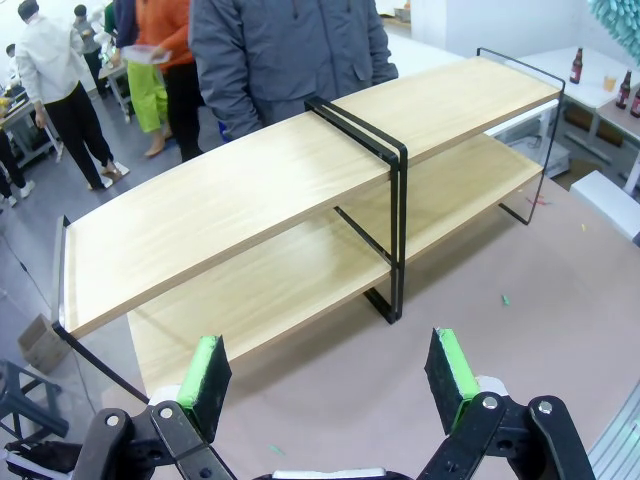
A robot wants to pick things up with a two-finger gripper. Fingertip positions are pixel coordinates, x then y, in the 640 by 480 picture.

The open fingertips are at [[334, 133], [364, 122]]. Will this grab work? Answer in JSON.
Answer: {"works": true}

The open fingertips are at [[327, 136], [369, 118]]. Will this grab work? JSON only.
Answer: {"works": true}

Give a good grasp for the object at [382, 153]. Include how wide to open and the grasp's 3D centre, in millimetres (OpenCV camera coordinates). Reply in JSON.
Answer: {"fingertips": [[330, 139], [374, 120]], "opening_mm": 71, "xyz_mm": [44, -151, 458]}

